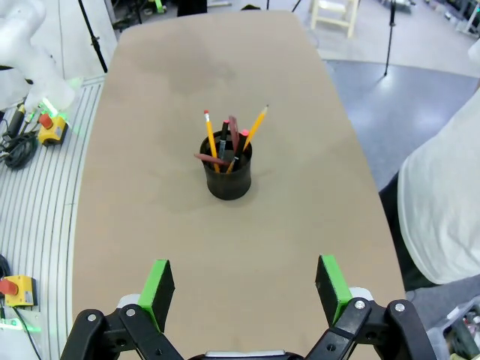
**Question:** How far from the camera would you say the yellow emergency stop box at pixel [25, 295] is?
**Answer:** 47.0 centimeters

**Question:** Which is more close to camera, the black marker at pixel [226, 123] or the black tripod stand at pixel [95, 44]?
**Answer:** the black marker

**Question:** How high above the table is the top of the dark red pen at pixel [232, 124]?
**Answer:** 12.7 centimeters

